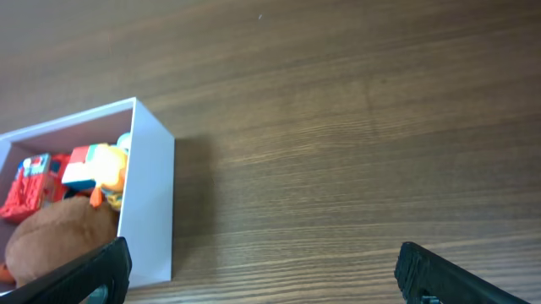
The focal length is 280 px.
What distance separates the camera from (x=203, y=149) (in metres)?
0.371

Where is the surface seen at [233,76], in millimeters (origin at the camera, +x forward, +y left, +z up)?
(425, 53, 116)

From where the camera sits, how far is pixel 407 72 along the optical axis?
1.180ft

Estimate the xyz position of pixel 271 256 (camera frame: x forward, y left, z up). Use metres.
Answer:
(0.286, -0.004, -0.110)

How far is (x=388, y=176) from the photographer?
0.300 meters

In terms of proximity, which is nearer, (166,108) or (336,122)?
(336,122)

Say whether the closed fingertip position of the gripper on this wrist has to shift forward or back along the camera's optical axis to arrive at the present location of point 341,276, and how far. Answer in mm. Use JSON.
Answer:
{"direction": "forward", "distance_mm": 169}

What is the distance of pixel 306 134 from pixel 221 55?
0.706 feet

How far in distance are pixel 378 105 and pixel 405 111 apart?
0.106 feet

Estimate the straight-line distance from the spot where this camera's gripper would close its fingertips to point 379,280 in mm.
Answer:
210

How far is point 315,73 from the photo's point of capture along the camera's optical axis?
392mm

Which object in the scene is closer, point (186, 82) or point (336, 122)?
point (336, 122)

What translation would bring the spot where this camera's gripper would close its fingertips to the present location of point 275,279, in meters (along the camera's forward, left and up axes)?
(0.180, -0.007, -0.095)

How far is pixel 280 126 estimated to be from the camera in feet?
1.188

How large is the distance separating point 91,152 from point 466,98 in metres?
0.464

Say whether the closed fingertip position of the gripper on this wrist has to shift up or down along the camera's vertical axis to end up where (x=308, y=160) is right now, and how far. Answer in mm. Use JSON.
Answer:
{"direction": "up", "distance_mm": 23}

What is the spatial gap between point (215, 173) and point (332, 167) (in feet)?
0.474

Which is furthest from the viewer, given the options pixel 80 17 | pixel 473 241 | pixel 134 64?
pixel 80 17

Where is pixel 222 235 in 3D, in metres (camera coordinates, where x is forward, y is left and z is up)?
(0.309, 0.051, -0.095)

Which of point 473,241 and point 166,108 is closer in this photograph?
point 473,241

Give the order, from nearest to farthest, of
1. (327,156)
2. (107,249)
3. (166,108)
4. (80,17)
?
(107,249) → (327,156) → (166,108) → (80,17)

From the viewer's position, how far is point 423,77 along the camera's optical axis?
0.350 m

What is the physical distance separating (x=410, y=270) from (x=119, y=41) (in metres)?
0.622

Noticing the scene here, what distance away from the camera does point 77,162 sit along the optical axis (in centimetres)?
34.0

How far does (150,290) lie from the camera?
0.297 m

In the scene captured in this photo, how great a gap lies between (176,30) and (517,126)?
0.536 m

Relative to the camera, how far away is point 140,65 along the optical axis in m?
0.489
